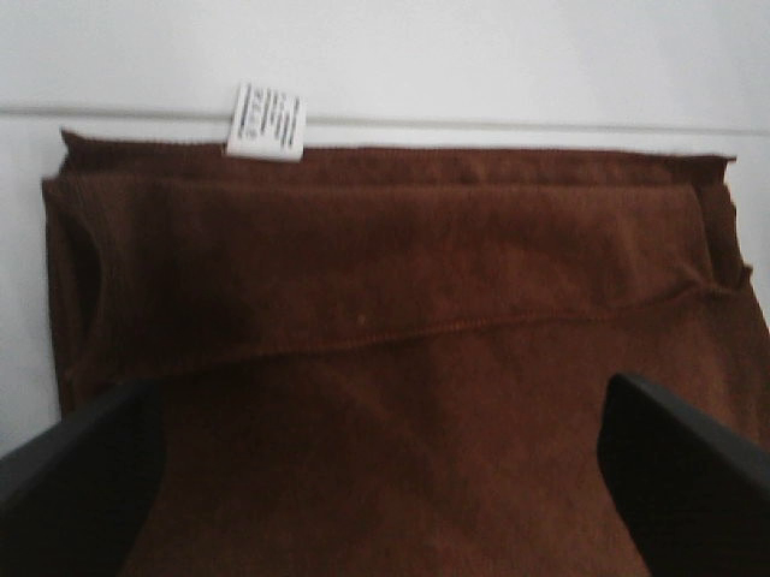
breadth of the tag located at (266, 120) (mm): 26
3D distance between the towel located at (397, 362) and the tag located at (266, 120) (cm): 10.1
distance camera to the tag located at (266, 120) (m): 0.219
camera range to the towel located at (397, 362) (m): 0.218
